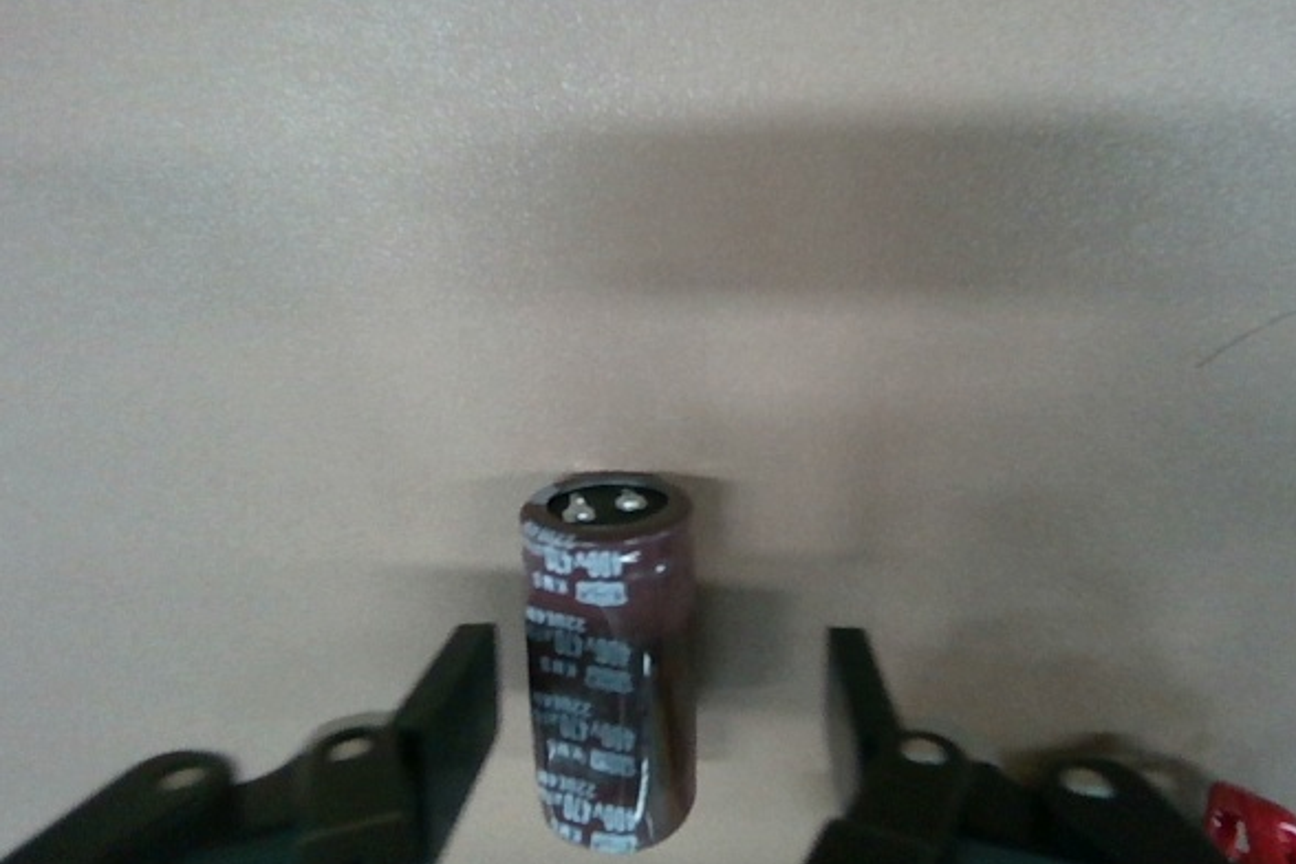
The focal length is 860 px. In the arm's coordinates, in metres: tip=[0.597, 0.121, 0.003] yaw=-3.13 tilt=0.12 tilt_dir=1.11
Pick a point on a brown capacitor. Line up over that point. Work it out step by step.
Brown capacitor: at (607, 664)
Spot straight below the gripper: (658, 696)
Offset right in the picture ≈ -0.006 m
Offset up in the picture ≈ 0.017 m
Picture right, in the arm's axes = (cos(yaw), sin(yaw)) = (cos(-3.13), sin(-3.13)) = (-1.000, -0.012)
Picture up, in the arm's axes = (-sin(yaw), cos(yaw)) = (0.012, -1.000)
Move = offset right × picture right + offset up × picture up = -0.006 × (-1.000, -0.012) + 0.017 × (0.012, -1.000) = (0.006, -0.017) m
Goal = tip + move = (0.597, 0.121) + (0.006, -0.017) = (0.603, 0.104) m
Distance to move = √(0.006² + (-0.017)²) = 0.018 m
Lined up before the move (within 0.02 m)? 0.018 < 0.02, so yes
